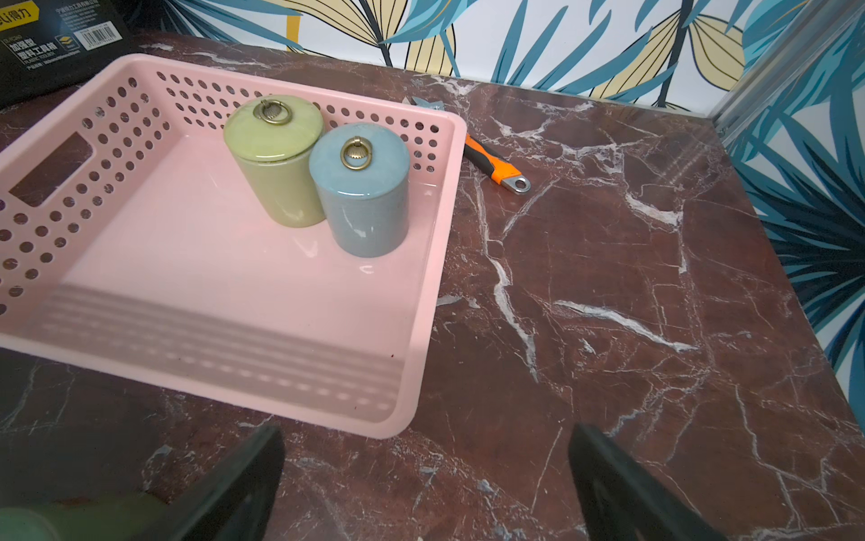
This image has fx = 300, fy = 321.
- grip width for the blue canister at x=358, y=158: 2.8in
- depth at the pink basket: 10.7in
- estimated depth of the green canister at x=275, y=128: 9.5in
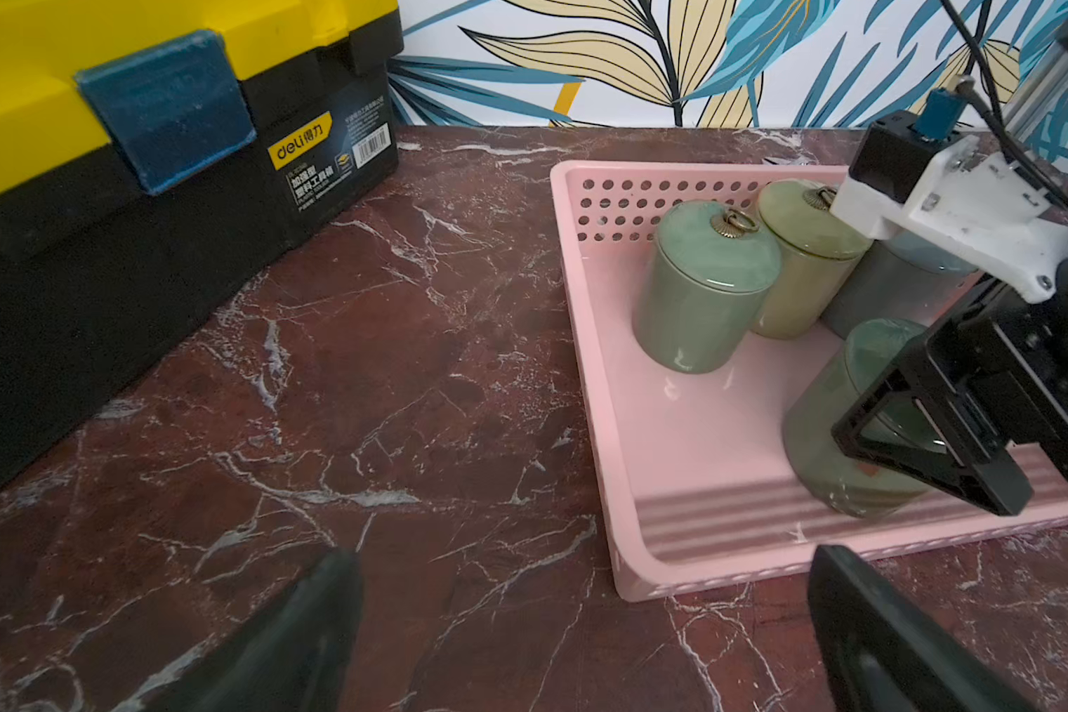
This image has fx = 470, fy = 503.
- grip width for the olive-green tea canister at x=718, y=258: 2.8in
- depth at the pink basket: 10.8in
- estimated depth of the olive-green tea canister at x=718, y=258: 11.0in
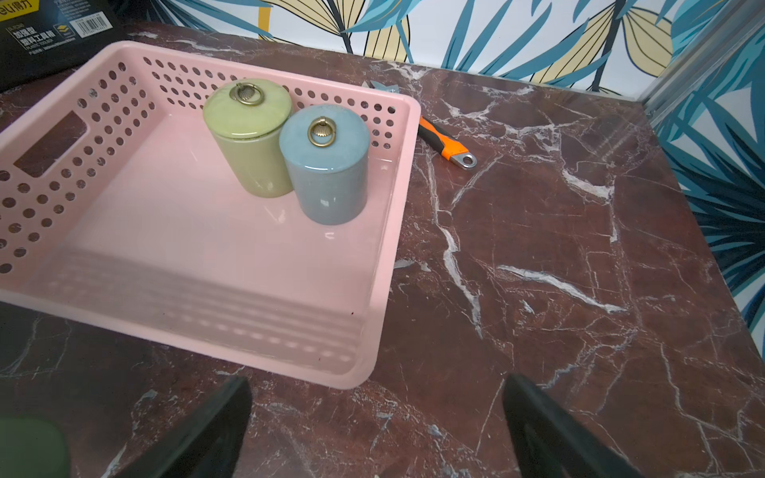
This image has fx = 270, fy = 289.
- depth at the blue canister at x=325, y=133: 8.9in
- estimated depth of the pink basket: 10.7in
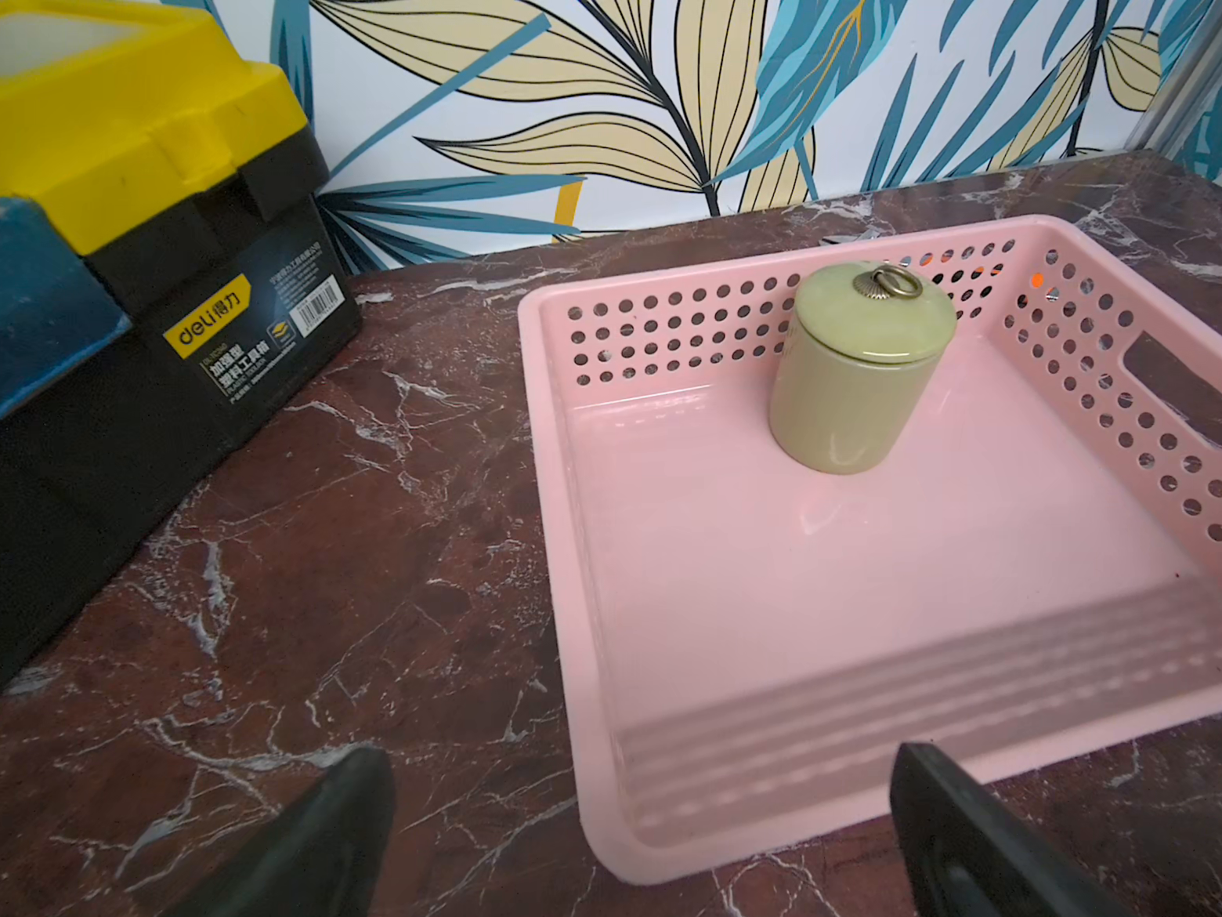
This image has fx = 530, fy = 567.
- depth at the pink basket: 10.9in
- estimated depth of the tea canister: 10.0in
